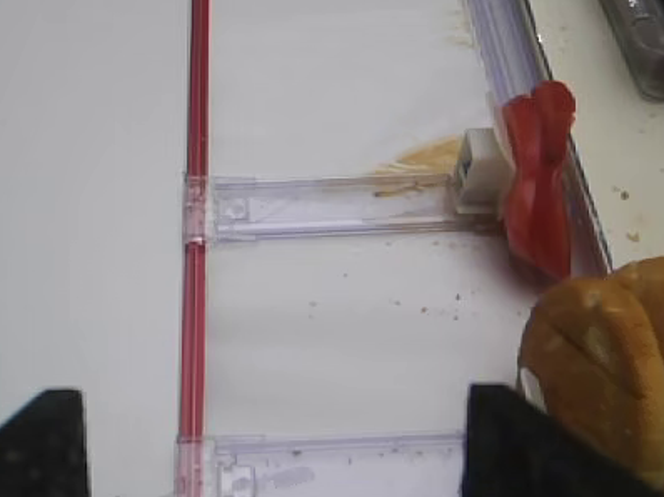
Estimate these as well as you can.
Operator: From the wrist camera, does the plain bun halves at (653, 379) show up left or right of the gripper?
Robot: For the plain bun halves at (653, 379), it's right.
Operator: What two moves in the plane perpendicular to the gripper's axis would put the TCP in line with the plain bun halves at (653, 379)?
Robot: Move 4.7 inches right and 2.4 inches down.
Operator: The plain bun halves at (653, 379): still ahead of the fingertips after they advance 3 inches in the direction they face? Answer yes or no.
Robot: Yes
